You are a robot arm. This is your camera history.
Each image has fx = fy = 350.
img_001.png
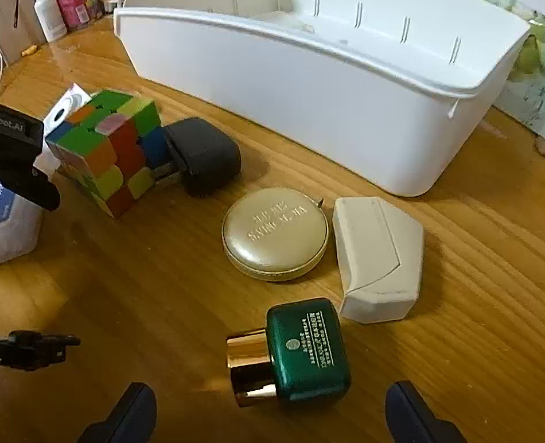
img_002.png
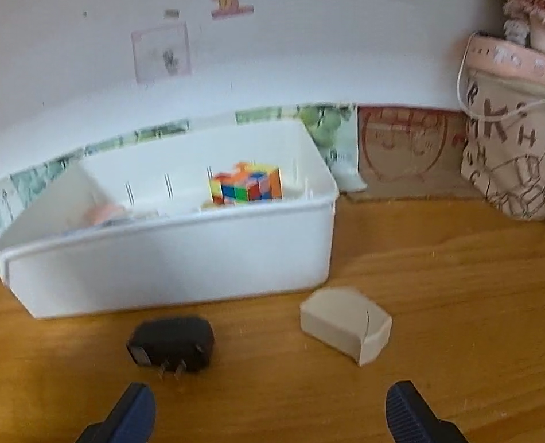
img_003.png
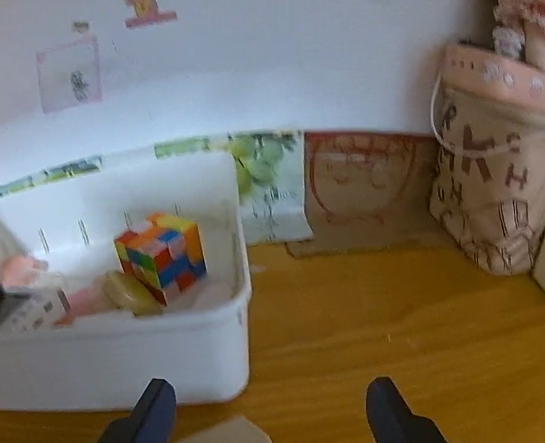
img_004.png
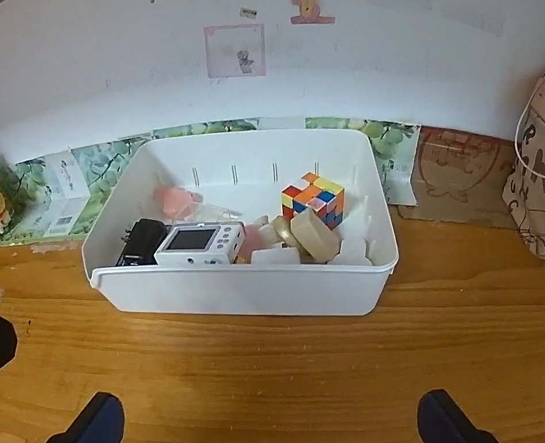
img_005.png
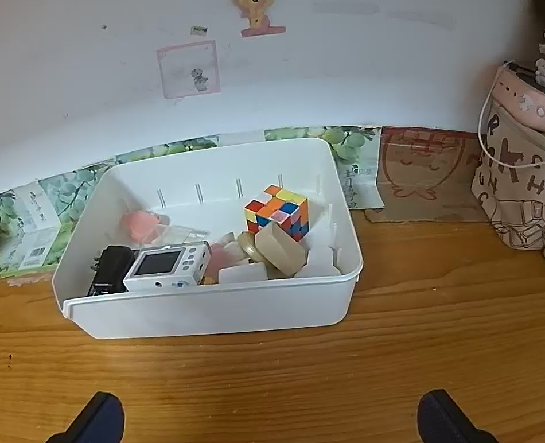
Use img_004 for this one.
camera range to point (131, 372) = 312 millimetres
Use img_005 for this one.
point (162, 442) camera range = 262 millimetres
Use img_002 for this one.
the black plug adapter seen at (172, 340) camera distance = 218 millimetres
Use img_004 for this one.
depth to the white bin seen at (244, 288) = 315 millimetres
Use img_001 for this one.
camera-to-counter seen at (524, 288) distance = 162 millimetres
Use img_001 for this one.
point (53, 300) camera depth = 173 millimetres
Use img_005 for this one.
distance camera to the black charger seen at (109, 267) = 360 millimetres
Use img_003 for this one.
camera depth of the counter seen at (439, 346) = 232 millimetres
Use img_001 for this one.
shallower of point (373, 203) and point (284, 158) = point (373, 203)
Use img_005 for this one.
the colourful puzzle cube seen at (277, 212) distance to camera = 398 millimetres
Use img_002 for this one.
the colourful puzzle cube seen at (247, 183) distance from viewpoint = 349 millimetres
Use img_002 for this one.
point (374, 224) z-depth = 366 millimetres
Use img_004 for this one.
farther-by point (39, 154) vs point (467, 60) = 132 millimetres
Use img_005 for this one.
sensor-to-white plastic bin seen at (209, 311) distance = 311 millimetres
